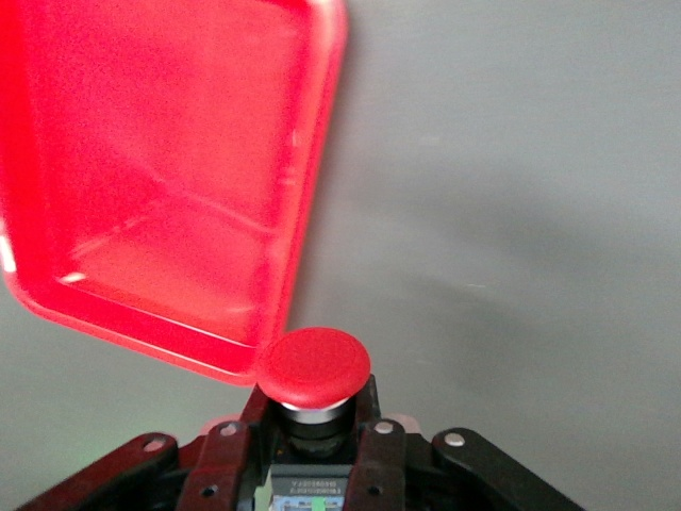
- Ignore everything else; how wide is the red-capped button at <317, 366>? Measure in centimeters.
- 3.6 centimeters
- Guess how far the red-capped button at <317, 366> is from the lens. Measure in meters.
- 0.133 meters
